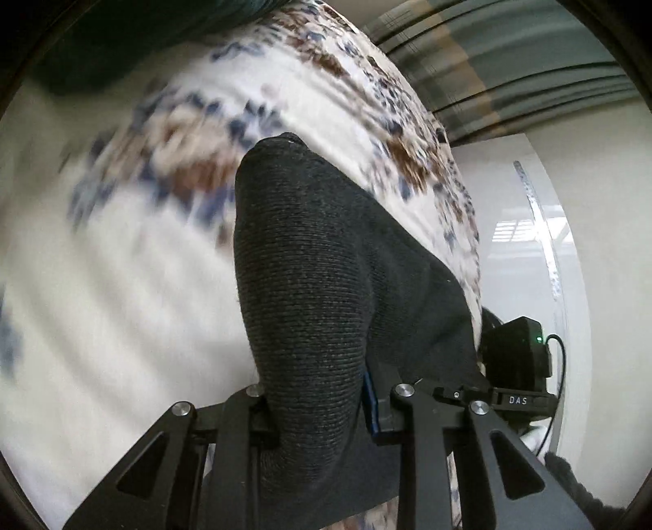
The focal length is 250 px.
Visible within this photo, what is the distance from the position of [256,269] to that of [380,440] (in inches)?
2.75

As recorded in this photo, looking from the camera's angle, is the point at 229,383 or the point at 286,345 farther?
the point at 229,383

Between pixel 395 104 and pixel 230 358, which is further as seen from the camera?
pixel 395 104

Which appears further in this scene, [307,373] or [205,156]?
[205,156]

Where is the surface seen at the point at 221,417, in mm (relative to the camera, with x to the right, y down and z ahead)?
(-34, 44, 64)

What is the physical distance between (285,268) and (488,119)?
145.8cm

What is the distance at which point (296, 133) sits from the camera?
26.6cm

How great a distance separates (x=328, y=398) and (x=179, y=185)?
7.54 inches

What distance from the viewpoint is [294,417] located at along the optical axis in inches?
2.72

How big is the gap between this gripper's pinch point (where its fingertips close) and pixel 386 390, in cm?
5.4

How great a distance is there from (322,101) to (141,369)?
39.3 centimetres

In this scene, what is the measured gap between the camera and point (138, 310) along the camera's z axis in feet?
0.44

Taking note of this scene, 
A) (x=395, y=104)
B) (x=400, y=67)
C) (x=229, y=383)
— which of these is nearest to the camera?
(x=229, y=383)

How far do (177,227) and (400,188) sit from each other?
376 millimetres

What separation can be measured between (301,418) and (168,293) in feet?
0.46

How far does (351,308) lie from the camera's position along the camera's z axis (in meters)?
0.08

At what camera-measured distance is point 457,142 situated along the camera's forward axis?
3.664 ft

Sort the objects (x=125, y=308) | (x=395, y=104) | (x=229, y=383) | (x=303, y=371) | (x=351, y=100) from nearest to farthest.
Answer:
1. (x=303, y=371)
2. (x=125, y=308)
3. (x=229, y=383)
4. (x=351, y=100)
5. (x=395, y=104)

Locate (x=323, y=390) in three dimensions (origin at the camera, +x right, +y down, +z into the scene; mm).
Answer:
(-2, 36, 72)

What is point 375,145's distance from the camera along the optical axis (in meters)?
0.39

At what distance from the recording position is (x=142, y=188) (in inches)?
5.66

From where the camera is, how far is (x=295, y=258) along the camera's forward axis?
0.260 ft

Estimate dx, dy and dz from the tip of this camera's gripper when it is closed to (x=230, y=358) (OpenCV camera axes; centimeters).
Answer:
(-7.9, 3.2, 5.2)

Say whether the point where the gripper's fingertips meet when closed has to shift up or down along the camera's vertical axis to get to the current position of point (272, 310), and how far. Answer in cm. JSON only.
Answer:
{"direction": "up", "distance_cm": 2.4}

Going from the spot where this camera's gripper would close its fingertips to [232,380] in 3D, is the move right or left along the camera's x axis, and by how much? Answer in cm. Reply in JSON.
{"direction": "left", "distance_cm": 7.8}

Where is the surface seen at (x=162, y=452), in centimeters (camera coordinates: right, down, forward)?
(-5.2, 5.5, 5.0)

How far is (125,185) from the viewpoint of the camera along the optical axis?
133mm
